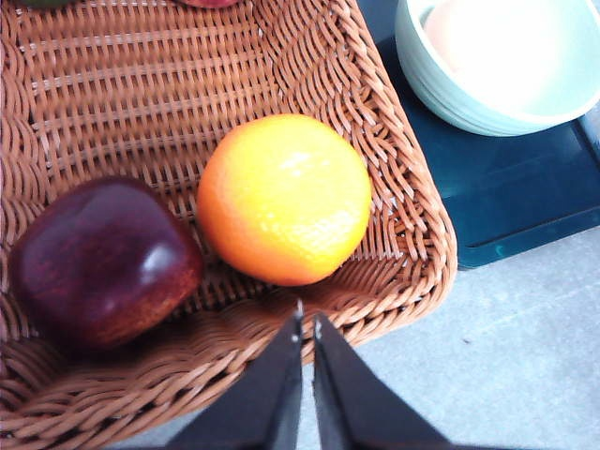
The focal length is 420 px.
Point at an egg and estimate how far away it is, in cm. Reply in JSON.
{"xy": [497, 46], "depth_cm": 31.1}
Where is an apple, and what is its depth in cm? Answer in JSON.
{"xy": [105, 262], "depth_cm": 14.5}
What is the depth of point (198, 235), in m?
0.21
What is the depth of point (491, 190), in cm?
28.2
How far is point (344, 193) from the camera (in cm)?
17.6
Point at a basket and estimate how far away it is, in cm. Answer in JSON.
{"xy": [119, 86], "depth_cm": 22.5}
